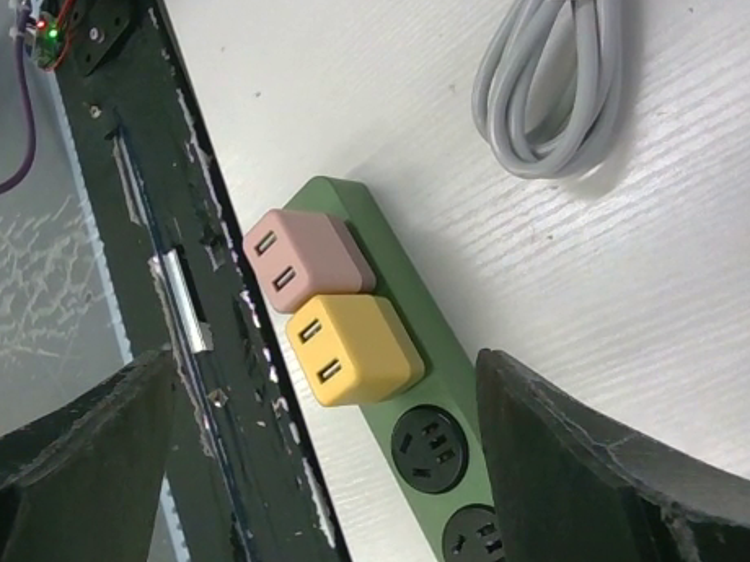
### Verify: TCP axis passes within 2 inches of the green power strip. Write 1 for yes and 0 for no.
0

### Hey, is the hand aimed at the yellow plug to within about 1.8 inches? Write 1 for yes and 0 for no.
0

### What left-right shift would put the TCP in line with the black round socket seen at (426, 437)?
right by 1.6 inches

### How much farther forward along the approach axis is the green power strip than the fingertips?
about 6.3 inches

